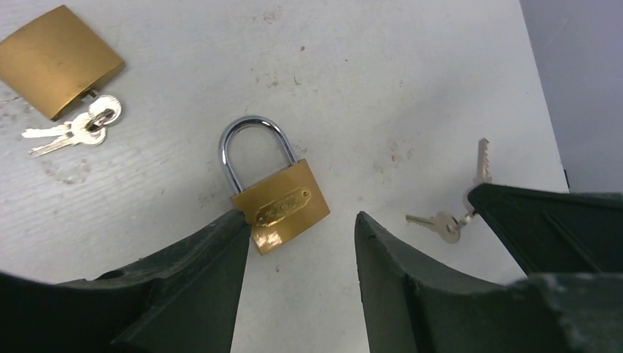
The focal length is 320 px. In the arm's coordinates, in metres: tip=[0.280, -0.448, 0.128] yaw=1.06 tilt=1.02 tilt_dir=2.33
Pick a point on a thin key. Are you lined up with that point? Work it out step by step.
Thin key: pixel (61, 129)
Spot straight below the gripper: (243, 209)
Error right in the image ≈ -0.119 m
Error up in the image ≈ 0.053 m
Image right, in the arm's axes = (cos(yaw), sin(yaw)) = (cos(1.06), sin(1.06)) = (0.489, 0.872)
Image up, in the arm's axes = (-sin(yaw), cos(yaw)) = (-0.872, 0.489)
Move = error right × image right + error up × image up = -0.119 × (0.489, 0.872) + 0.053 × (-0.872, 0.489) = (-0.104, -0.078) m
Target = tip + move = (0.280, -0.448) + (-0.104, -0.078) = (0.176, -0.526) m
Length of the move = √((-0.104)² + (-0.078)²) = 0.130 m
Lined up (within 0.02 m)? 0.130 ≥ 0.02, so no
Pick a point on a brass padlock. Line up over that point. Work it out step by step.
Brass padlock: pixel (282, 204)
Spot straight below the gripper: (243, 209)
Error right in the image ≈ 0.027 m
Error up in the image ≈ 0.005 m
Image right, in the arm's axes = (cos(yaw), sin(yaw)) = (cos(1.06), sin(1.06)) = (0.489, 0.872)
Image up, in the arm's axes = (-sin(yaw), cos(yaw)) = (-0.872, 0.489)
Move = error right × image right + error up × image up = 0.027 × (0.489, 0.872) + 0.005 × (-0.872, 0.489) = (0.009, 0.026) m
Target = tip + move = (0.280, -0.448) + (0.009, 0.026) = (0.289, -0.422) m
Length of the move = √(0.009² + 0.026²) = 0.028 m
Already lined up (within 0.02 m)? 0.028 ≥ 0.02, so no
